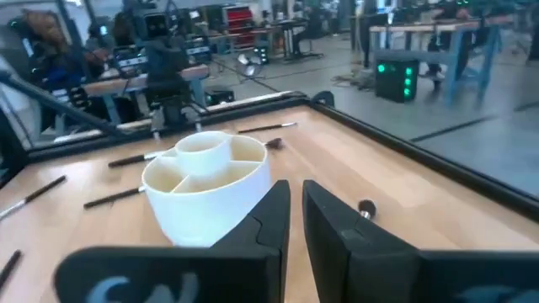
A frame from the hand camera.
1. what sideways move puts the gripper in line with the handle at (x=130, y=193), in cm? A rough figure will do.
22 cm to the left
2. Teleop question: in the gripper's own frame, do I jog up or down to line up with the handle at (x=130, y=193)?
down
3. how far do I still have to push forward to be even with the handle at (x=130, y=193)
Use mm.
264 mm
